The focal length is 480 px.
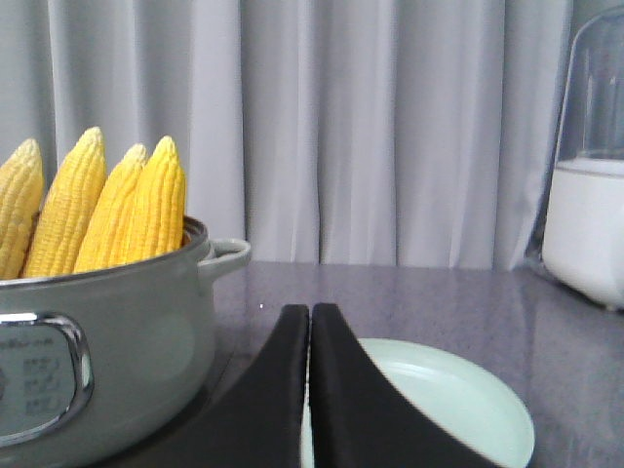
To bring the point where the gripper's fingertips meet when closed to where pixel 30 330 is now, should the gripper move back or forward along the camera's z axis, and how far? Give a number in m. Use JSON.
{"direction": "forward", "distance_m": 0.147}

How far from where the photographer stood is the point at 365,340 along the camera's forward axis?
451mm

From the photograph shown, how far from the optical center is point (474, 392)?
0.382m

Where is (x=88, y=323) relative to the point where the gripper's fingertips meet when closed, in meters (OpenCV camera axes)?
(-0.129, 0.031, 0.163)

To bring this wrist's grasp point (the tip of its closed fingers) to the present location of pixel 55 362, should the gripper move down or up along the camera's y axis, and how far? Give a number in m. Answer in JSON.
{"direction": "down", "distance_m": 0.050}

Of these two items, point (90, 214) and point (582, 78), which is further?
point (582, 78)

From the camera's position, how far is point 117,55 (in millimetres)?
776

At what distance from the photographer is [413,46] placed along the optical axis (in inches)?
29.39

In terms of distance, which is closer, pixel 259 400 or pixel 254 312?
pixel 259 400

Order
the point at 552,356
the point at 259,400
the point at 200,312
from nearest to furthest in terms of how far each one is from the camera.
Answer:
the point at 259,400 → the point at 200,312 → the point at 552,356

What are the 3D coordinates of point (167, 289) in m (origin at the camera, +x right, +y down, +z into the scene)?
(-0.096, 0.047, 0.326)

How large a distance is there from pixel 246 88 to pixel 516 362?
0.550 m

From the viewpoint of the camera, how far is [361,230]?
80.0 centimetres

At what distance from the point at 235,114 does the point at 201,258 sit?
447 millimetres

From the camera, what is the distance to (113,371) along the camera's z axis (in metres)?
0.295

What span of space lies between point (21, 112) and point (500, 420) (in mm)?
831

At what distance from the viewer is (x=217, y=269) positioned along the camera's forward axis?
1.185 ft

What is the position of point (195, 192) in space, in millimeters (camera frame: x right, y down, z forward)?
(-190, -44, 802)

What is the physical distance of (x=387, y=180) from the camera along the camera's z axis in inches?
30.19

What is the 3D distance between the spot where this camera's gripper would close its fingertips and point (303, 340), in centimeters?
2.5

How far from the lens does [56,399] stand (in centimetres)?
27.4

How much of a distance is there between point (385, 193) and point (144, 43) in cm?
44.1

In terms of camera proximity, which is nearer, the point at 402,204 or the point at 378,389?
the point at 378,389

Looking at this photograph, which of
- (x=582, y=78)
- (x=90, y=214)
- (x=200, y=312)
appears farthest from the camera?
(x=582, y=78)

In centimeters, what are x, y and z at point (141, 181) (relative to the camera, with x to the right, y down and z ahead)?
(-14.7, -3.3, 42.4)

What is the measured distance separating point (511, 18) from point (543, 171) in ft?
0.778

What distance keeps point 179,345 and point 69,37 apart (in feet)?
2.063
